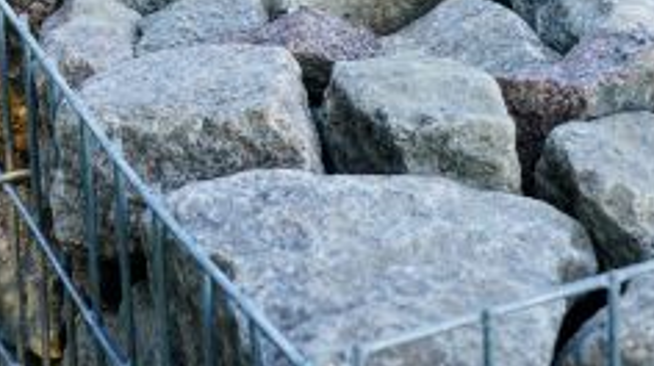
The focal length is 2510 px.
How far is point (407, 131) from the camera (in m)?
3.182
